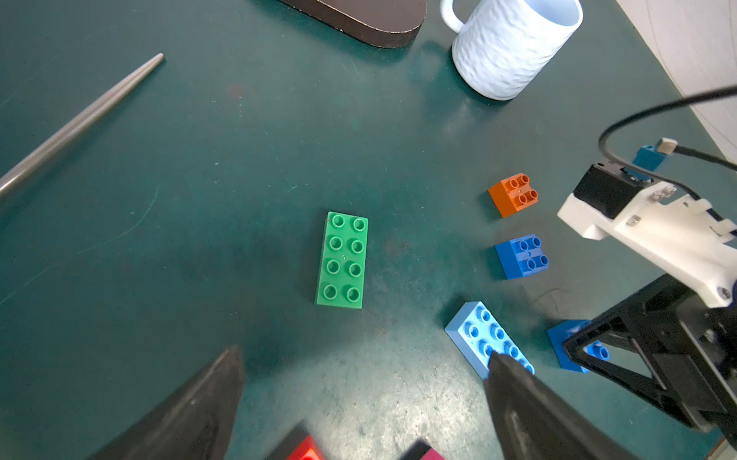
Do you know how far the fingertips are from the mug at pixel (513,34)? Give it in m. about 0.305 m
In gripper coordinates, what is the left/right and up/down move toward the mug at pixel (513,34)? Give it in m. right: 0.143 m / up: 0.129 m
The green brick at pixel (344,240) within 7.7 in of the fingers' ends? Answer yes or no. yes
